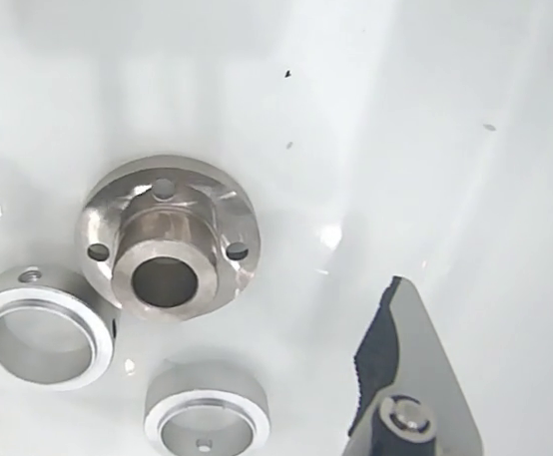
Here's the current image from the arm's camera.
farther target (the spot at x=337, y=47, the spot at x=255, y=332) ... the spot at x=255, y=332
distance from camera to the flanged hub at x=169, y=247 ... 12 cm
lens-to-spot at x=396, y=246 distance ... 16 cm
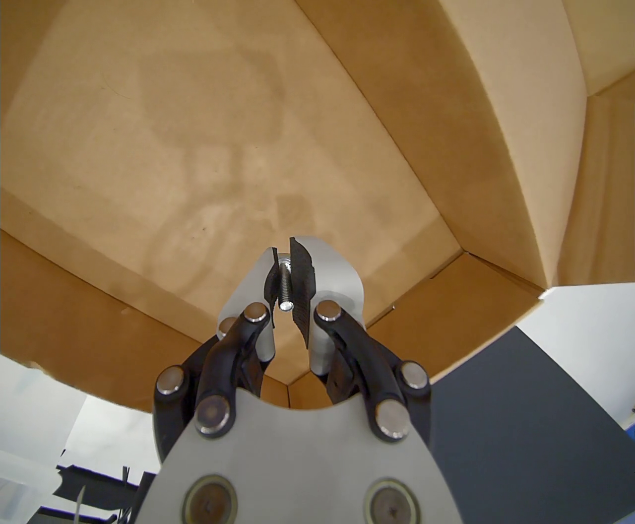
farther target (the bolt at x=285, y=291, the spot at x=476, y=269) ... the spot at x=476, y=269
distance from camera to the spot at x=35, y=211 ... 13 cm
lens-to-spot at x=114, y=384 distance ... 13 cm
